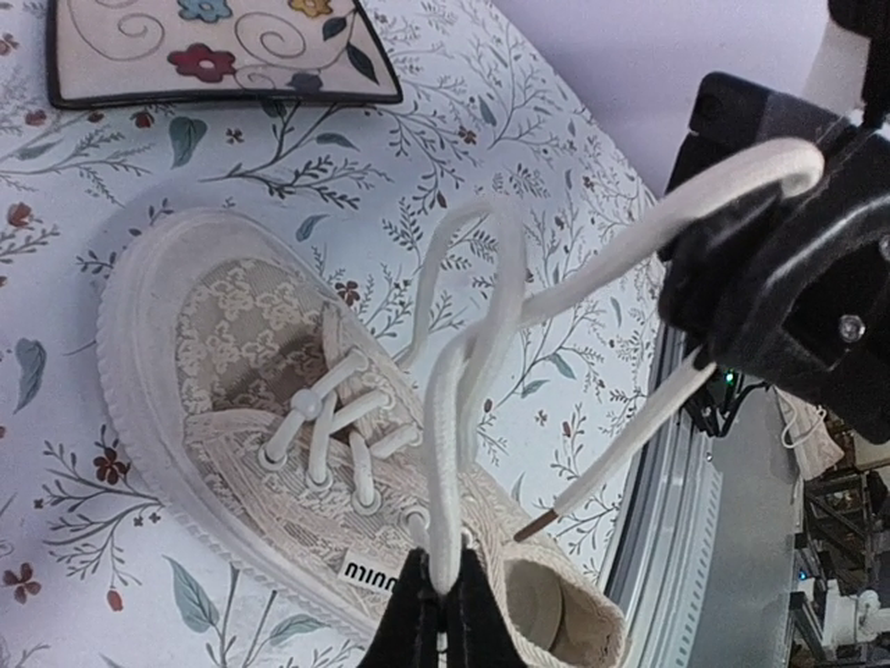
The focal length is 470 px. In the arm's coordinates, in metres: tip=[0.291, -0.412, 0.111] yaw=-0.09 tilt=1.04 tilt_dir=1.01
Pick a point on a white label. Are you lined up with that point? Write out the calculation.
White label: at (359, 571)
Going straight down, the gripper lands at: (345, 555)
Offset right in the image ≈ 0.004 m
Offset up in the image ≈ -0.005 m
Image right, in the arm's axes = (cos(yaw), sin(yaw)) = (cos(-0.09), sin(-0.09)) = (0.996, -0.090)
Image up, in the arm's axes = (-sin(yaw), cos(yaw)) = (0.090, 0.996)
Move = offset right × image right + offset up × image up = 0.004 × (0.996, -0.090) + (-0.005) × (0.090, 0.996) = (0.004, -0.005) m
Target = tip + move = (0.291, -0.412) + (0.004, -0.005) = (0.295, -0.417) m
Length of the move = √(0.004² + (-0.005)²) = 0.006 m
Lined up (within 0.02 m)? 0.006 < 0.02, so yes
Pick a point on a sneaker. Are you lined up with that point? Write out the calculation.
Sneaker: at (264, 414)
Going straight down, the gripper lands at: (345, 555)
Offset right in the image ≈ -0.027 m
Offset up in the image ≈ 0.041 m
Image right, in the arm's axes = (cos(yaw), sin(yaw)) = (cos(-0.09), sin(-0.09)) = (0.996, -0.090)
Image up, in the arm's axes = (-sin(yaw), cos(yaw)) = (0.090, 0.996)
Move = offset right × image right + offset up × image up = -0.027 × (0.996, -0.090) + 0.041 × (0.090, 0.996) = (-0.023, 0.043) m
Target = tip + move = (0.291, -0.412) + (-0.023, 0.043) = (0.268, -0.369) m
Length of the move = √((-0.023)² + 0.043²) = 0.049 m
Lined up (within 0.02 m)? 0.049 ≥ 0.02, so no
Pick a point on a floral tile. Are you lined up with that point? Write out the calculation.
Floral tile: at (131, 52)
Going straight down, the gripper lands at: (345, 555)
Offset right in the image ≈ -0.128 m
Offset up in the image ≈ 0.209 m
Image right, in the arm's axes = (cos(yaw), sin(yaw)) = (cos(-0.09), sin(-0.09)) = (0.996, -0.090)
Image up, in the arm's axes = (-sin(yaw), cos(yaw)) = (0.090, 0.996)
Move = offset right × image right + offset up × image up = -0.128 × (0.996, -0.090) + 0.209 × (0.090, 0.996) = (-0.109, 0.220) m
Target = tip + move = (0.291, -0.412) + (-0.109, 0.220) = (0.182, -0.192) m
Length of the move = √((-0.109)² + 0.220²) = 0.246 m
Lined up (within 0.02 m)? 0.246 ≥ 0.02, so no
